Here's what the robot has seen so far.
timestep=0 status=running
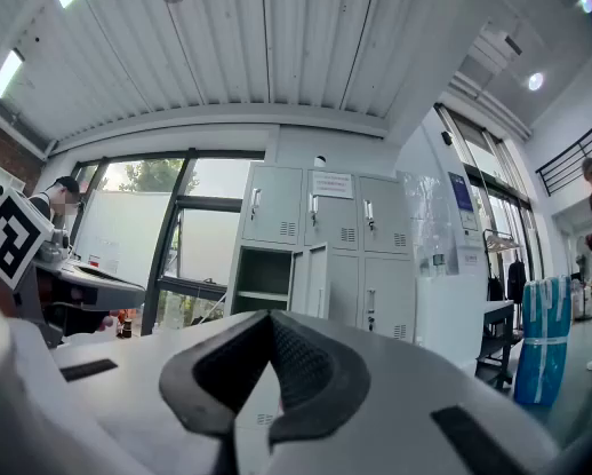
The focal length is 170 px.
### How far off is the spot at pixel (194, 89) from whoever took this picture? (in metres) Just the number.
1.16

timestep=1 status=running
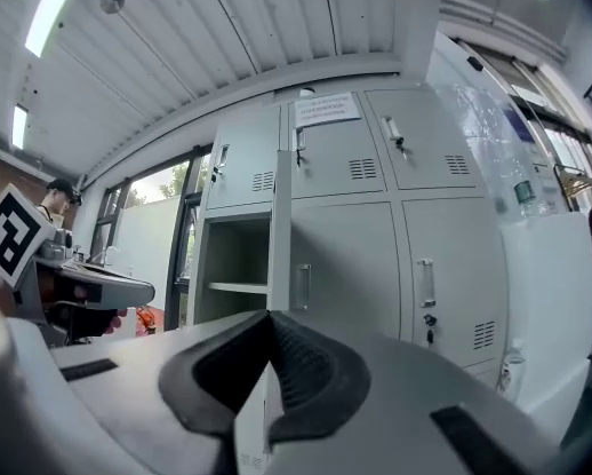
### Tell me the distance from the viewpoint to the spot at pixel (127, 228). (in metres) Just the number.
1.68

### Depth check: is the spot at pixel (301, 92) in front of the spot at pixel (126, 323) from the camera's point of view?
yes

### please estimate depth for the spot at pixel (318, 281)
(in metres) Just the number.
0.40

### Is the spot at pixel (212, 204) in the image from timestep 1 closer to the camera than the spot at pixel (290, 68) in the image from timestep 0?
yes

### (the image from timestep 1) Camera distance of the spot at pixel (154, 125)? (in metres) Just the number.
1.36

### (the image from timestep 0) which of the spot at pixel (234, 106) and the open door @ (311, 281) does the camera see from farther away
spot at pixel (234, 106)

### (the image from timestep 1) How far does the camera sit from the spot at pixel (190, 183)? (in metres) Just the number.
1.47

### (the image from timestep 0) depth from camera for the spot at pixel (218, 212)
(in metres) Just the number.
1.60

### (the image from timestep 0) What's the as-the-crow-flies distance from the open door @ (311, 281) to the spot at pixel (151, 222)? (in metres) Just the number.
1.76

